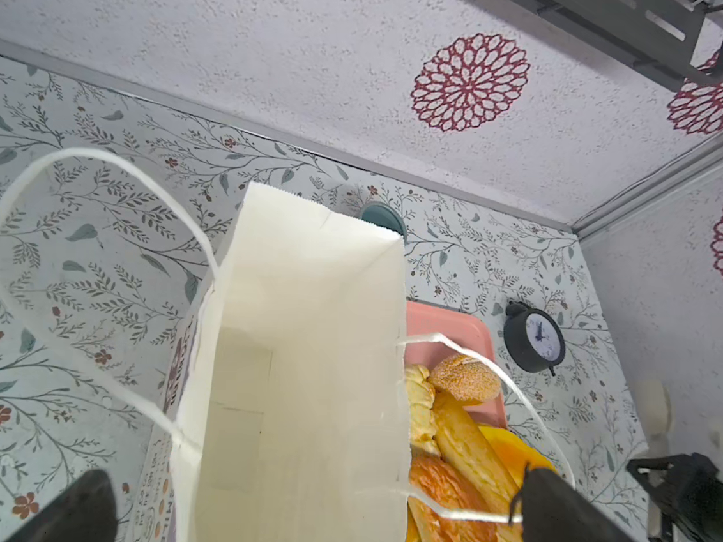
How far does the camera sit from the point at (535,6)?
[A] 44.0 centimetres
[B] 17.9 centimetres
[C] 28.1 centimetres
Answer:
[A] 44.0 centimetres
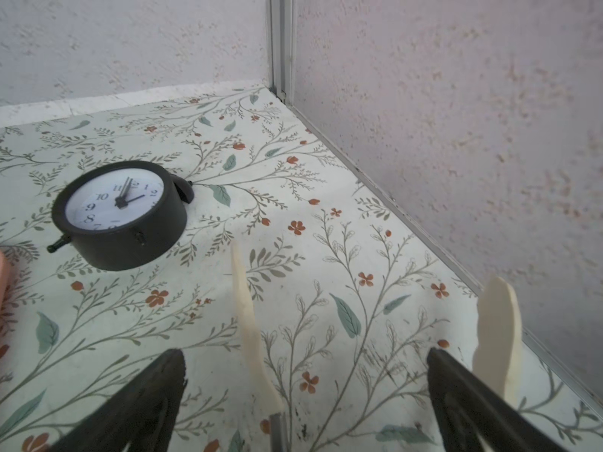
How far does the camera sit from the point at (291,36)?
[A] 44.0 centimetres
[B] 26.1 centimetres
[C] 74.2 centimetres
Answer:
[A] 44.0 centimetres
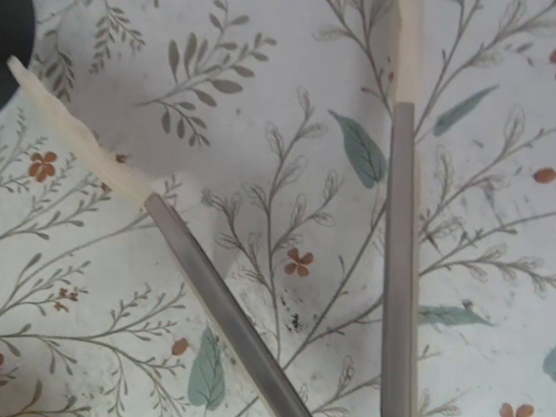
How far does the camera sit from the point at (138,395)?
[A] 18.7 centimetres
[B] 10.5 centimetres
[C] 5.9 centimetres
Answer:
[A] 18.7 centimetres
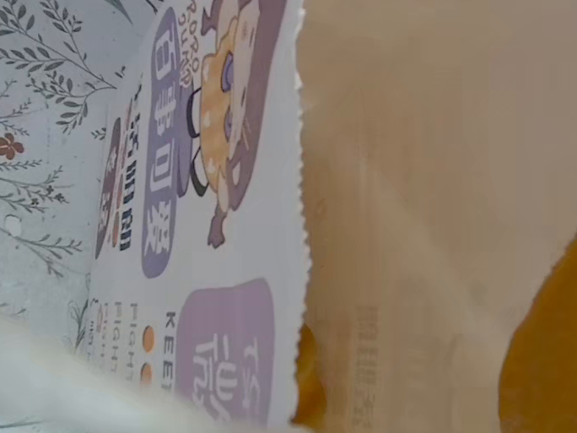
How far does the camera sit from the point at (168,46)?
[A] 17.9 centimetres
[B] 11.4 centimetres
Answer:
[A] 17.9 centimetres
